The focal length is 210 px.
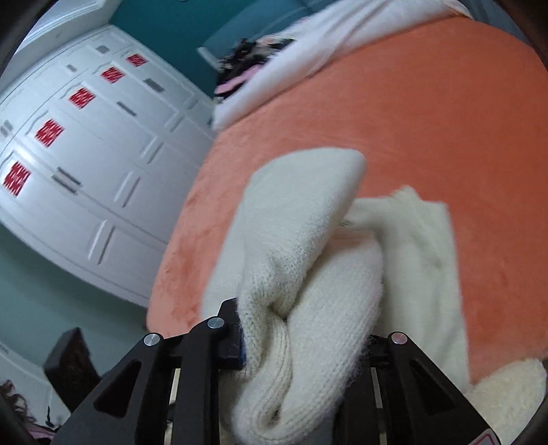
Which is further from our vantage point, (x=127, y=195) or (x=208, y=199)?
(x=127, y=195)

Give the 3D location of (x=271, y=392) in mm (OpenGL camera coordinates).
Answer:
(-1, -59, -62)

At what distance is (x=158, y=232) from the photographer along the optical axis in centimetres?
126.0

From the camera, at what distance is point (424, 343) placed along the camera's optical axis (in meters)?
0.133

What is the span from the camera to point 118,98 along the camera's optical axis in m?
1.048

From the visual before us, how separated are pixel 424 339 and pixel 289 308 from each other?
147mm

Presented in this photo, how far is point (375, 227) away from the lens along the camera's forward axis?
0.739 feet

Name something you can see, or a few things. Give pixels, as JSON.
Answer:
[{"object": "orange blanket", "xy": [445, 120]}]

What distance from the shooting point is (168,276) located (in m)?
0.583

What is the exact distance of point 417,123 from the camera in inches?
10.87

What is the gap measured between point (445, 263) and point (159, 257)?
55.63 inches

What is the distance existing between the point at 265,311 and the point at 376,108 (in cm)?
46.8

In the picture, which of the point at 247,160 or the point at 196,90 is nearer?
the point at 247,160

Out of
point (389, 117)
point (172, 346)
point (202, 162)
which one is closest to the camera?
point (172, 346)

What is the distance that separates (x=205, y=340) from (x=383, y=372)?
0.070m

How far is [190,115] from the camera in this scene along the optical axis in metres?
1.642

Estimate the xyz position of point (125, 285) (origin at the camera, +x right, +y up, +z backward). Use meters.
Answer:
(-0.873, -0.324, -0.987)

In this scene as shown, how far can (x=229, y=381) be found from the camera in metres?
0.065
